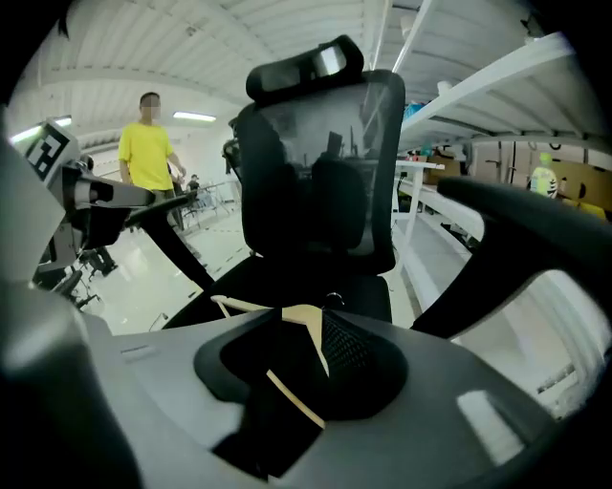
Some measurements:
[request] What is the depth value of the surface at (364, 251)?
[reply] 35.4 centimeters
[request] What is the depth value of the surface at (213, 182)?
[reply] 378.7 centimeters
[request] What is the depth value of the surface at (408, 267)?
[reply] 69.8 centimeters
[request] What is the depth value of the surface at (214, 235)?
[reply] 192.0 centimeters
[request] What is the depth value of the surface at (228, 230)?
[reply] 202.5 centimeters
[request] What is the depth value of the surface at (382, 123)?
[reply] 24.3 centimeters
